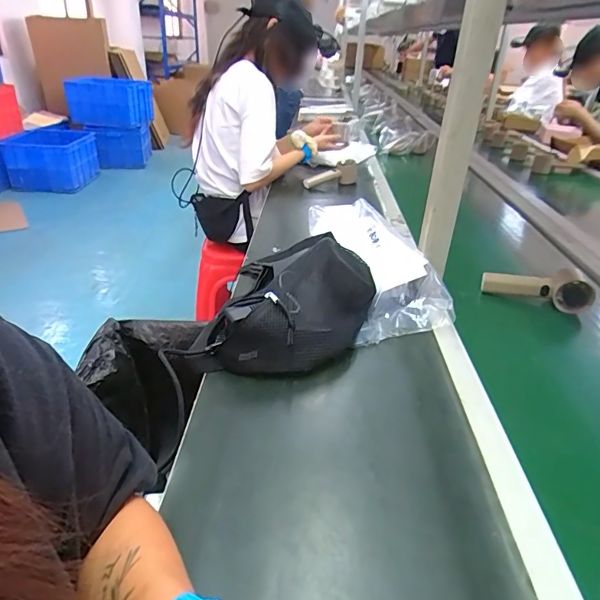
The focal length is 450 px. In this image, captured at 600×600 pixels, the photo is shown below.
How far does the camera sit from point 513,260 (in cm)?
113.2

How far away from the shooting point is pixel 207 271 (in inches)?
60.30

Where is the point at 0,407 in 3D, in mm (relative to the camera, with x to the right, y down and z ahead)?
(-139, 50, 208)

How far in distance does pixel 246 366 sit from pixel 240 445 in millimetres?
115

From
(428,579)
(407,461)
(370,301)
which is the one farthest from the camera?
(370,301)

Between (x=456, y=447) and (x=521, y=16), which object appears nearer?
(x=456, y=447)

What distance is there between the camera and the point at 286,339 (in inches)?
21.27

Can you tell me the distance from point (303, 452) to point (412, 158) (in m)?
1.394

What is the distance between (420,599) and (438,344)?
33.0 cm

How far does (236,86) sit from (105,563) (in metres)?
1.280

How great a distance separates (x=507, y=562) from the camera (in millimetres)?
357

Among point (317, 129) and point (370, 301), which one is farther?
point (317, 129)

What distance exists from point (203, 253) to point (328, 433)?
116.3 centimetres

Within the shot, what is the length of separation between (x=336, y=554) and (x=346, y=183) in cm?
108.7

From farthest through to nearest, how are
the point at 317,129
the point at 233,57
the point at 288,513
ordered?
the point at 317,129
the point at 233,57
the point at 288,513

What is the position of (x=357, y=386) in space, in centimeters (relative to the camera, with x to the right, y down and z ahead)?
(7.0, 10.5, 54.8)

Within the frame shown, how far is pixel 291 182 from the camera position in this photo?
129.6 centimetres

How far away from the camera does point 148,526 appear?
320 millimetres

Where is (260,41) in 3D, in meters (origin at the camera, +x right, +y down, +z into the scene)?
(-0.112, -0.732, 1.272)

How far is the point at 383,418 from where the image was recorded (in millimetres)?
499

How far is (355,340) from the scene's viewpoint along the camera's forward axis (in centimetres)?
62.5

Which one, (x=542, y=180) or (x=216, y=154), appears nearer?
(x=216, y=154)

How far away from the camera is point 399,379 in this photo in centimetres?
55.2
